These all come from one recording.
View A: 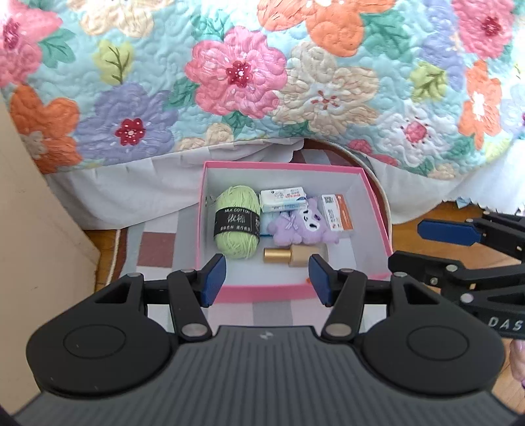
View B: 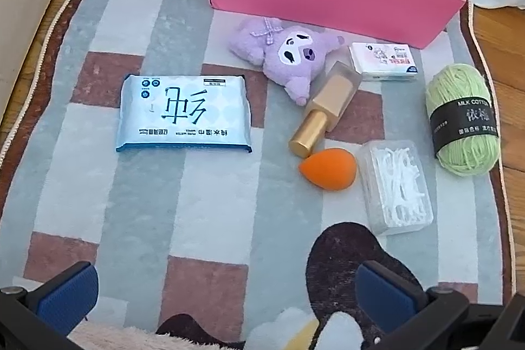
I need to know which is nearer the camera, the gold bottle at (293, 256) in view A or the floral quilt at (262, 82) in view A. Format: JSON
{"result": "floral quilt"}

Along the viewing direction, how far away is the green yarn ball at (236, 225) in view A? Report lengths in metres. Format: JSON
{"result_m": 0.328}

